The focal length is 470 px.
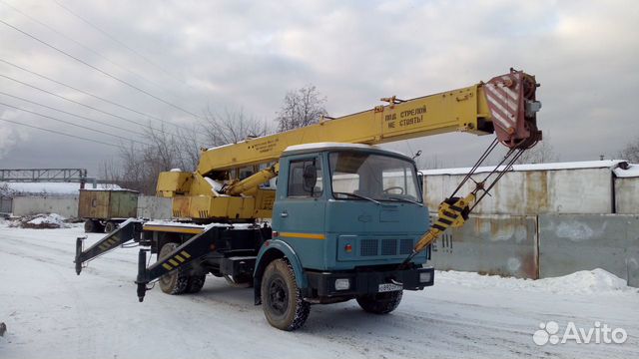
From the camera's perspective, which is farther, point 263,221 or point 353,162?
point 263,221

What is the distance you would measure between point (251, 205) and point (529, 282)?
7014 mm

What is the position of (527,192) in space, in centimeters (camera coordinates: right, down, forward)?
(554, 36, 1259)

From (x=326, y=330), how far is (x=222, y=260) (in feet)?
8.25

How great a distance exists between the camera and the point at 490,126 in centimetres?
644

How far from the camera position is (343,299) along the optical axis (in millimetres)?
7086

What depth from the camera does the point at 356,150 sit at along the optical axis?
695 centimetres

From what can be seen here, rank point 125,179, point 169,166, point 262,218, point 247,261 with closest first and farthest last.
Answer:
point 247,261
point 262,218
point 169,166
point 125,179

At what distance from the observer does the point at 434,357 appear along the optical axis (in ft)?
18.8

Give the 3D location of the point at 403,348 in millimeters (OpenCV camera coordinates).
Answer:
(1088, 2183, 6105)

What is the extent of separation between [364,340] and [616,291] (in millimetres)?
6746

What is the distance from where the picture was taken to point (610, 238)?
10742 mm

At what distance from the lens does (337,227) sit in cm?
628

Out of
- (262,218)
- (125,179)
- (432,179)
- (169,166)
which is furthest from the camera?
(125,179)

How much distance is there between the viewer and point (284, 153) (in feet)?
24.4

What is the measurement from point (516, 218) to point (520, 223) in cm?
16

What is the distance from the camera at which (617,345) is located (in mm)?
6336

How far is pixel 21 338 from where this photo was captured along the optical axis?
623 cm

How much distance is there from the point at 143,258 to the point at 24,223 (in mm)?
32076

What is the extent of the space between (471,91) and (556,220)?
673 cm

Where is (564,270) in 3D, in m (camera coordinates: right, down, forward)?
(5.83, 2.17, 11.27)

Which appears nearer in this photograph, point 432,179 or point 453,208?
point 453,208
